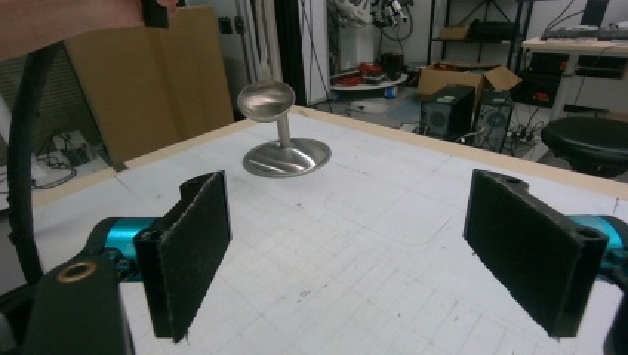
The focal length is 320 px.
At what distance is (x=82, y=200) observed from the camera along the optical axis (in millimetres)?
471

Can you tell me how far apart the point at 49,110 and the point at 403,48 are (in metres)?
3.198

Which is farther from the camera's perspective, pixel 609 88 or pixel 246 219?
pixel 609 88

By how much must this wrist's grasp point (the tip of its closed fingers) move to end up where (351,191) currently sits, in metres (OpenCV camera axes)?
(0.042, 0.013, 0.325)

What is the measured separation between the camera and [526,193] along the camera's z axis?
8.2cm

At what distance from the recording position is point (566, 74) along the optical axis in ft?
5.266

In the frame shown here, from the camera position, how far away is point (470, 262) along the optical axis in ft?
1.012

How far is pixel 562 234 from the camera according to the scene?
6.5 centimetres

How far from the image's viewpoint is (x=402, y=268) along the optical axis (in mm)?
309

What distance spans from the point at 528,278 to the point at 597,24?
78.13 inches

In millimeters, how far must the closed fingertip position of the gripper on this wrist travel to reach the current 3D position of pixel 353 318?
190

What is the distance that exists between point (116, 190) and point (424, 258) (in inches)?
17.84

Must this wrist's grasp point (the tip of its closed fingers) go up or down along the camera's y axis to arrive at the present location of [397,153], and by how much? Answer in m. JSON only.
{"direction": "up", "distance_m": 0.046}

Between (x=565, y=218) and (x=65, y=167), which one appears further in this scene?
(x=65, y=167)

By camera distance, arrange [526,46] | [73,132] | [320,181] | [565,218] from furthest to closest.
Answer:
[73,132] > [526,46] > [320,181] > [565,218]

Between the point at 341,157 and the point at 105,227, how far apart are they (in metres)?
0.465

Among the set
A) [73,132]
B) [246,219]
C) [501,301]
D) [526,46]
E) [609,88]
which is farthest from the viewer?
[73,132]

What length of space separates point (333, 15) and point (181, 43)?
1.639 m

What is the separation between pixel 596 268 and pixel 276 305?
0.256 m

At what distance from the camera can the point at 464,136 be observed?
68.34 inches

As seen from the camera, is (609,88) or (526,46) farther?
(609,88)

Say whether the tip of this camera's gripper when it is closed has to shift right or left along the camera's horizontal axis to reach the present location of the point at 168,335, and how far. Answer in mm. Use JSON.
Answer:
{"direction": "left", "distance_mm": 40}

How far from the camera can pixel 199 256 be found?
0.262 feet

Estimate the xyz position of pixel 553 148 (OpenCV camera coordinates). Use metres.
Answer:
(0.768, -0.091, 1.026)

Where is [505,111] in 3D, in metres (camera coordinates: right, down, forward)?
(0.958, -0.327, 1.599)

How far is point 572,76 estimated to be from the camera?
5.238 feet

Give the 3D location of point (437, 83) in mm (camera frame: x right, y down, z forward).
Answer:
(988, -748, 2567)
